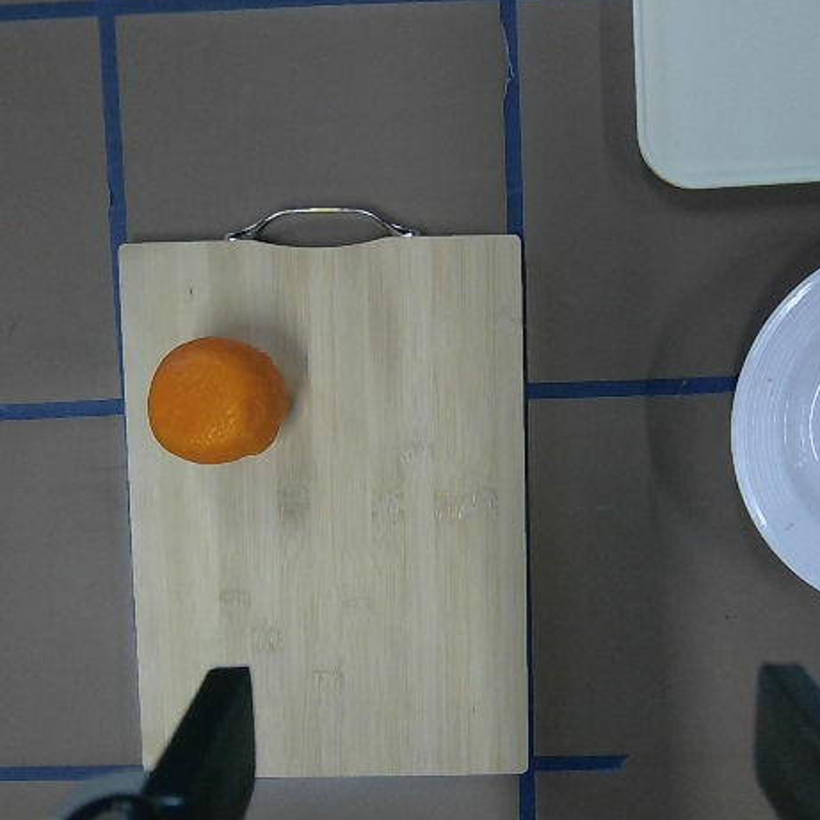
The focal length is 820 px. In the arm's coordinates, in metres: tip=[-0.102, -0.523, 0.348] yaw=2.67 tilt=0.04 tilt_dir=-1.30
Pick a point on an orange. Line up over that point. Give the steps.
Orange: pixel (219, 397)
Spot straight below the gripper: (467, 447)
Gap right in the image ~ -0.133 m
Gap up in the image ~ 0.037 m
Image right, in the arm's axes = (cos(yaw), sin(yaw)) = (cos(2.67), sin(2.67)) = (-0.891, 0.454)
Image up, in the arm's axes = (-sin(yaw), cos(yaw)) = (-0.454, -0.891)
Move = gap right * image right + gap up * image up = -0.133 * (-0.891, 0.454) + 0.037 * (-0.454, -0.891) = (0.102, -0.093) m
New position = tip + move = (-0.102, -0.523) + (0.102, -0.093) = (0.000, -0.616) m
Length of the move = sqrt(0.102**2 + (-0.093)**2) = 0.138 m
Already lined up (within 0.02 m)? 0.138 >= 0.02, so no
